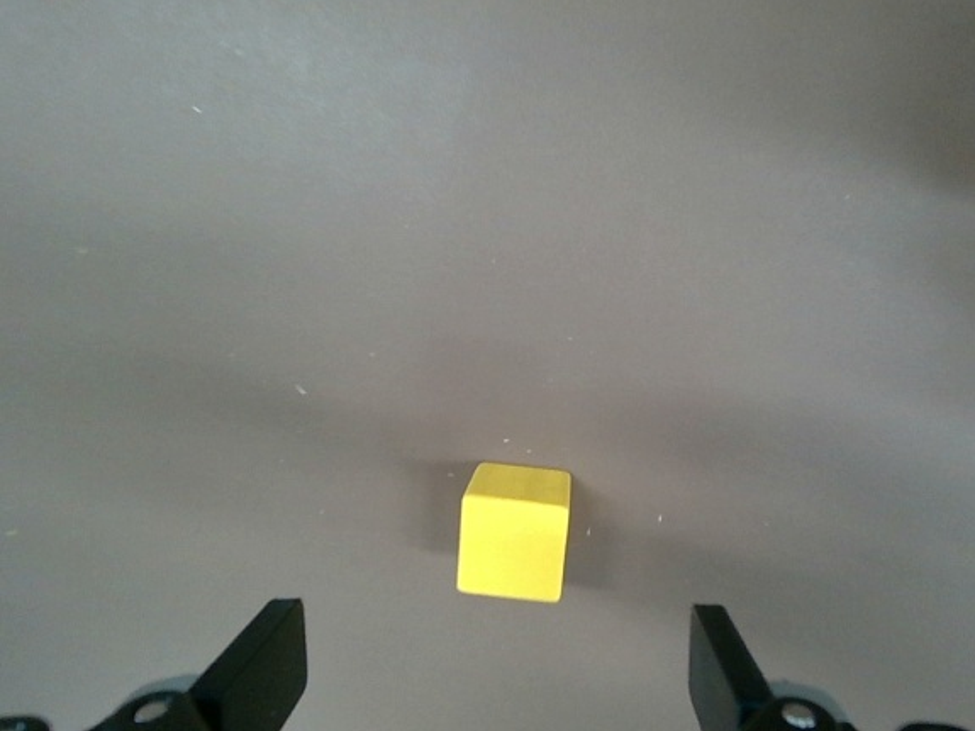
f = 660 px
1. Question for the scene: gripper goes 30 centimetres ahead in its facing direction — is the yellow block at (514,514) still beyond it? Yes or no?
No.
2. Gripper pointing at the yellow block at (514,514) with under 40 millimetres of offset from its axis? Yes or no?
Yes.
